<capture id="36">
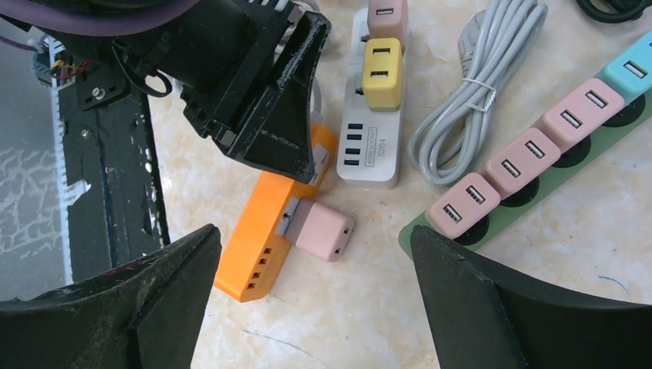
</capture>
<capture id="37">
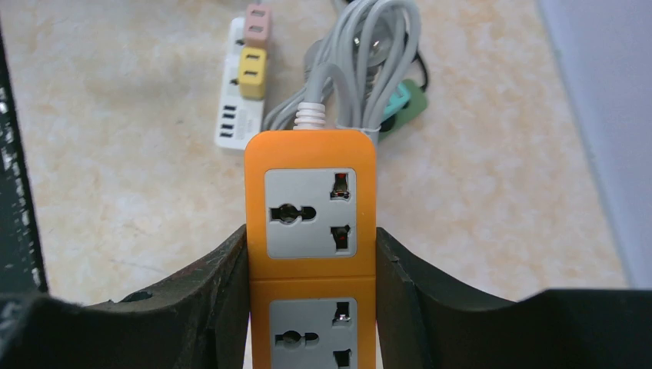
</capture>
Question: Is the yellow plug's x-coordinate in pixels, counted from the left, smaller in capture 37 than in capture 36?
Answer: yes

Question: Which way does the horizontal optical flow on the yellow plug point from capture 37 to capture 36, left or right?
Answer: right

